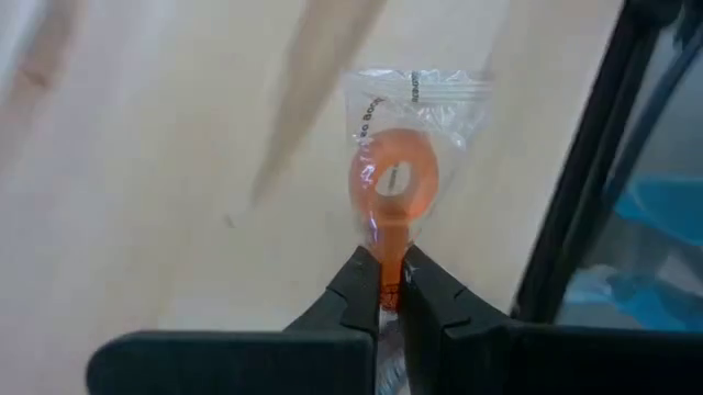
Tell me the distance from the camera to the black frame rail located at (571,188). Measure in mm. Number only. 160
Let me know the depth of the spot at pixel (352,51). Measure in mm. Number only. 149
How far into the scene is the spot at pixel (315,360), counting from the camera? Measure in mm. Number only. 35
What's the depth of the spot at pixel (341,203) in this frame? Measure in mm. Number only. 149
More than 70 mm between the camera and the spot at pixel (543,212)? yes
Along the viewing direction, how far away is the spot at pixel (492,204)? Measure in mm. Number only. 157
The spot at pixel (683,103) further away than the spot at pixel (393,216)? yes
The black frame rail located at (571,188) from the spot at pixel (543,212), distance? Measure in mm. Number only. 18
